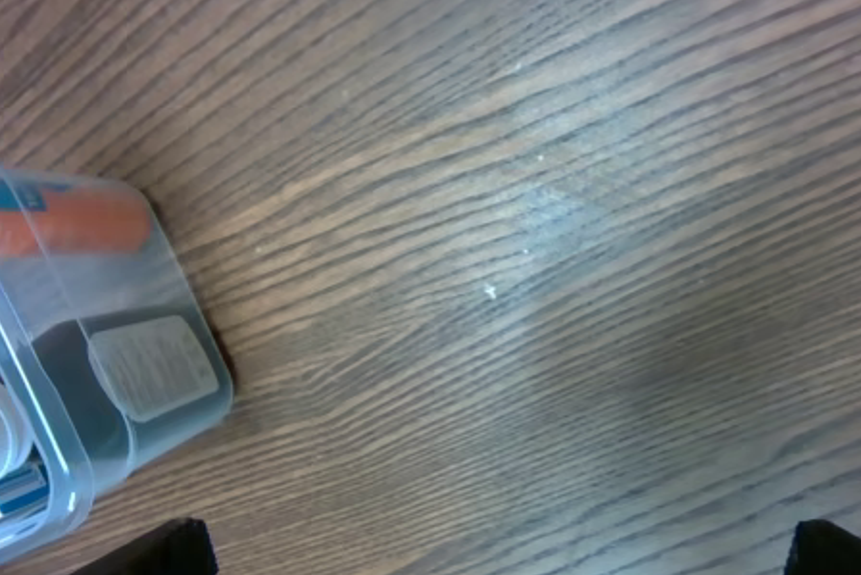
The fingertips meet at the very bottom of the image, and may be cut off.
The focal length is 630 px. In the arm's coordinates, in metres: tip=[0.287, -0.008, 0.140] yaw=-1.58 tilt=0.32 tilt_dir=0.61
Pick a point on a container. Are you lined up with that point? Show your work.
Container: pixel (79, 302)
Spot straight below the gripper: (565, 353)
Error right in the image ≈ -0.159 m
Error up in the image ≈ 0.022 m
Image right, in the arm's axes = (cos(yaw), sin(yaw)) = (cos(-1.58), sin(-1.58)) = (-0.009, -1.000)
Image up, in the arm's axes = (-sin(yaw), cos(yaw)) = (1.000, -0.009)
Move = error right × image right + error up × image up = -0.159 × (-0.009, -1.000) + 0.022 × (1.000, -0.009) = (0.023, 0.159) m
Goal = tip + move = (0.287, -0.008) + (0.023, 0.159) = (0.310, 0.151) m
Distance to move = √(0.023² + 0.159²) = 0.161 m
Lined up (within 0.02 m)? 0.161 ≥ 0.02, so no
